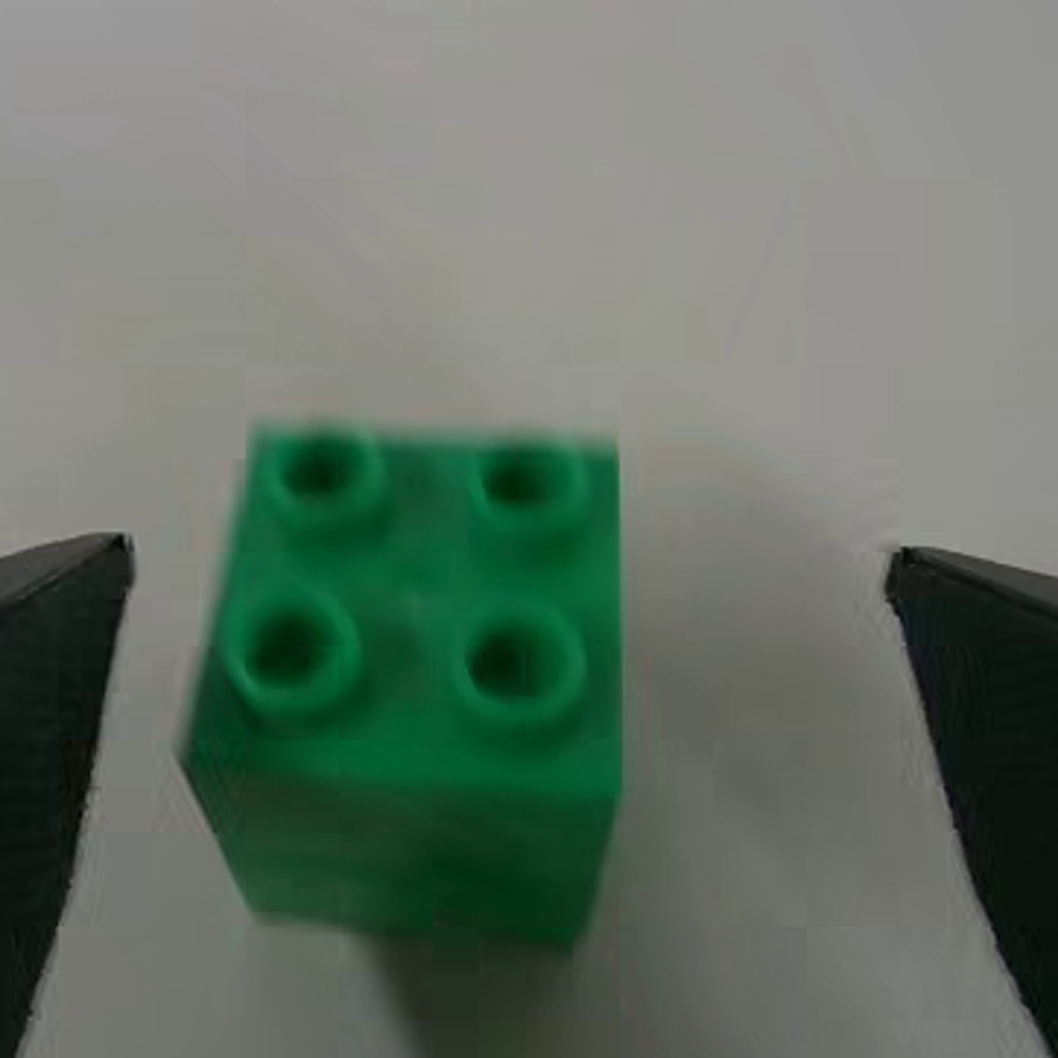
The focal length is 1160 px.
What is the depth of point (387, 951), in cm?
10.8
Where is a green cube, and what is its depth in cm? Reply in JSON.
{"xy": [410, 676], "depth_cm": 9.2}
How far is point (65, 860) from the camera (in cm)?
7.8
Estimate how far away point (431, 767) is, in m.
0.086
